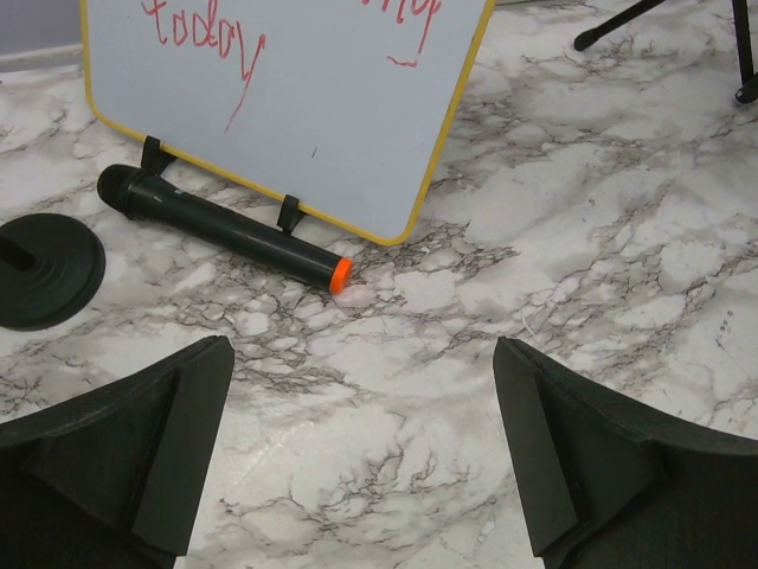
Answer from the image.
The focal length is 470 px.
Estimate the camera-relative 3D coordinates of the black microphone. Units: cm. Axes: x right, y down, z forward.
(-21.9, -8.7, 40.8)
